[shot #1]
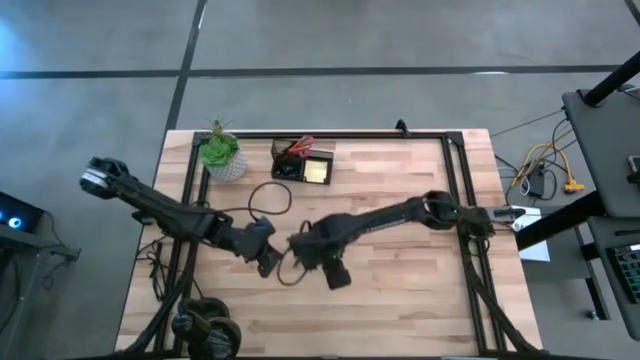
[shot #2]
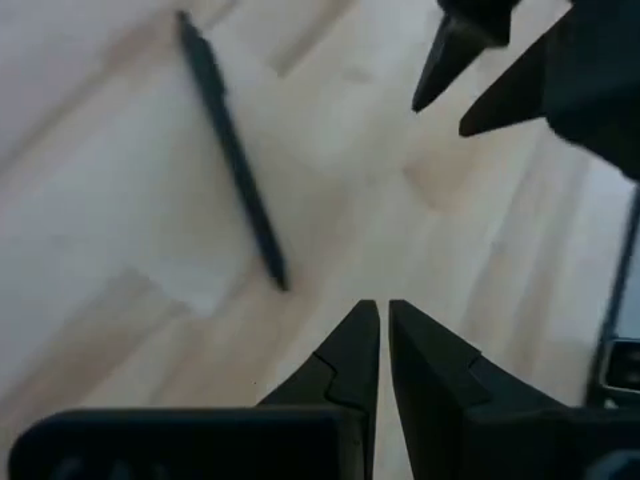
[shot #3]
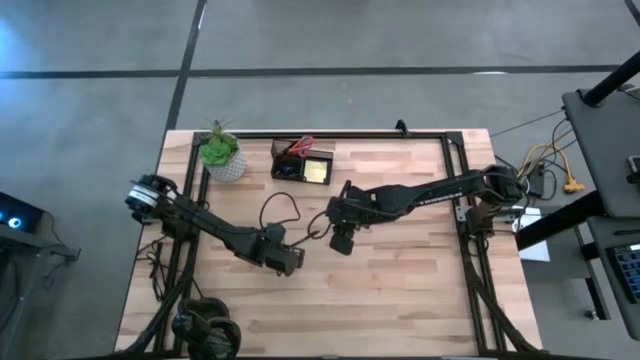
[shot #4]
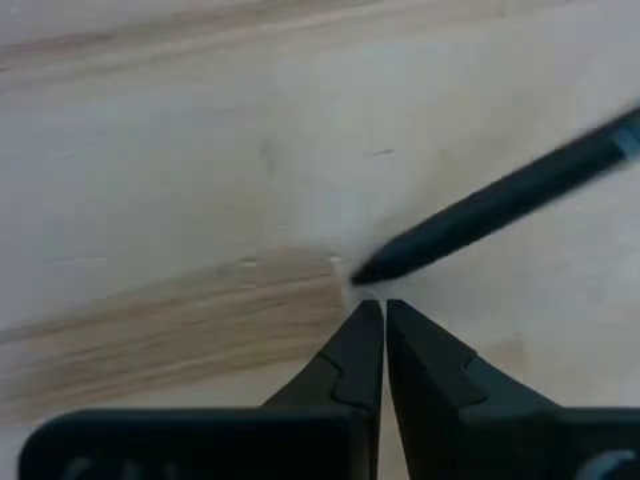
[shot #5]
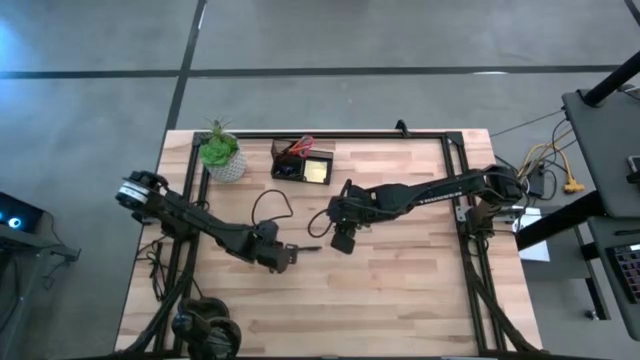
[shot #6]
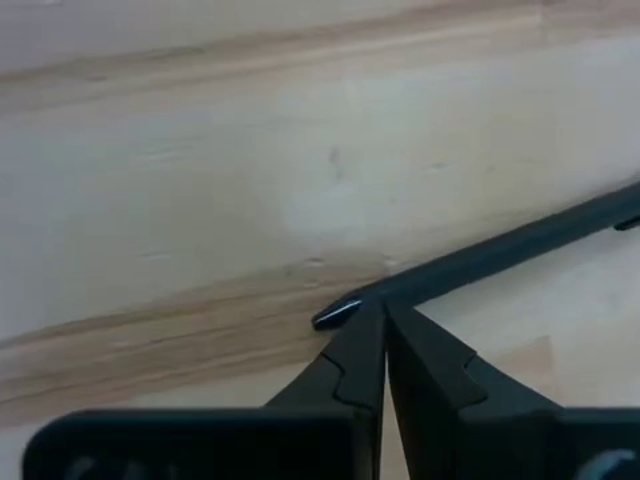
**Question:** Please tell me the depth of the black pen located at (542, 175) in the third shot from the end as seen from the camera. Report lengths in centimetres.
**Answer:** Approx. 12.1 cm.

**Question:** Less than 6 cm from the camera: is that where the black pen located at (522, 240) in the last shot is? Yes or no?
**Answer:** No.

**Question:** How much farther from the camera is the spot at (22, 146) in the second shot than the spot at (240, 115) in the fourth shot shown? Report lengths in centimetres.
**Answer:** 7.1 cm.

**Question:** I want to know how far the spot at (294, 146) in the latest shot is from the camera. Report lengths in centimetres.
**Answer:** Approx. 11.2 cm.

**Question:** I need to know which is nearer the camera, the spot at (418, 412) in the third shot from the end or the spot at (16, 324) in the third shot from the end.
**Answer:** The spot at (418, 412) in the third shot from the end.

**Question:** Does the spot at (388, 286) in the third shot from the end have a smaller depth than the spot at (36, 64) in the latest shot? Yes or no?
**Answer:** No.

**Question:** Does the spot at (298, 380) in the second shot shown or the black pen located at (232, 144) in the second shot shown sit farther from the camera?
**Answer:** The black pen located at (232, 144) in the second shot shown.

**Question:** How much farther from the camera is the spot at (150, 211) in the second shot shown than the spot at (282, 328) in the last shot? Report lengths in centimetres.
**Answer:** 8.2 cm.

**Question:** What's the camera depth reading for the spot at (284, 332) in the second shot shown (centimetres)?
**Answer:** Approx. 21.9 cm.

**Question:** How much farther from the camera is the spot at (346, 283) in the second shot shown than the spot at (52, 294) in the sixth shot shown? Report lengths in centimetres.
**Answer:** 14.1 cm.

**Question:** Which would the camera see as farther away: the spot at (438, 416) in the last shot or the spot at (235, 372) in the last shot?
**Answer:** The spot at (235, 372) in the last shot.

